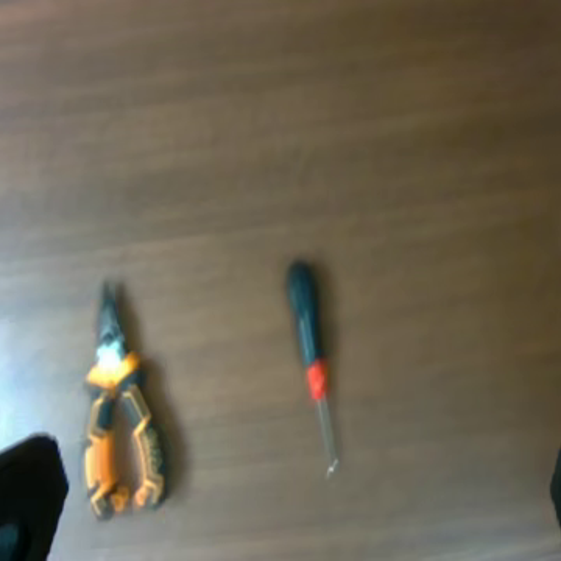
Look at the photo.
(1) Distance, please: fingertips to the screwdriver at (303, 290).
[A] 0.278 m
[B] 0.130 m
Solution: A
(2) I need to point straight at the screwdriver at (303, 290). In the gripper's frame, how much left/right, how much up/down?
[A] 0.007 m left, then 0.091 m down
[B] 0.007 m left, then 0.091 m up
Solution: A
